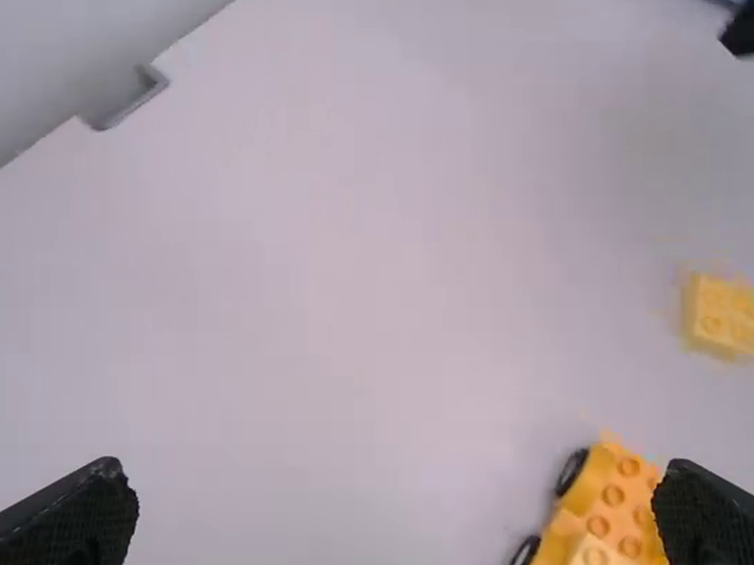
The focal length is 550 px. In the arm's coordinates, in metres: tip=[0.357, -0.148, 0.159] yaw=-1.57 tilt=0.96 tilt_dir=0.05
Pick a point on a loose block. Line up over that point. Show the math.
Loose block: pixel (725, 315)
Spot straight below the gripper: (416, 555)
Gap right in the image ≈ 0.169 m
Gap up in the image ≈ 0.114 m
Image right, in the arm's axes = (cos(yaw), sin(yaw)) = (cos(-1.57), sin(-1.57)) = (0.001, -1.000)
Image up, in the arm's axes = (-sin(yaw), cos(yaw)) = (1.000, 0.001)
Move = gap right × image right + gap up × image up = 0.169 × (0.001, -1.000) + 0.114 × (1.000, 0.001) = (0.114, -0.169) m
Goal = tip + move = (0.357, -0.148) + (0.114, -0.169) = (0.471, -0.317) m
Distance to move = √(0.114² + (-0.169)²) = 0.204 m
Lined up to begin with (within 0.02 m)? 0.204 ≥ 0.02, so no
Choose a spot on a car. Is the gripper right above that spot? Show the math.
Car: pixel (600, 525)
Spot straight below the gripper: (416, 555)
Gap right in the image ≈ 0.085 m
Gap up in the image ≈ 0.011 m
Image right, in the arm's axes = (cos(yaw), sin(yaw)) = (cos(-1.57), sin(-1.57)) = (0.001, -1.000)
Image up, in the arm's axes = (-sin(yaw), cos(yaw)) = (1.000, 0.001)
Move = gap right × image right + gap up × image up = 0.085 × (0.001, -1.000) + 0.011 × (1.000, 0.001) = (0.011, -0.085) m
Goal = tip + move = (0.357, -0.148) + (0.011, -0.085) = (0.368, -0.233) m
Distance to move = √(0.011² + (-0.085)²) = 0.086 m
Lined up (within 0.02 m)? 0.086 ≥ 0.02, so no
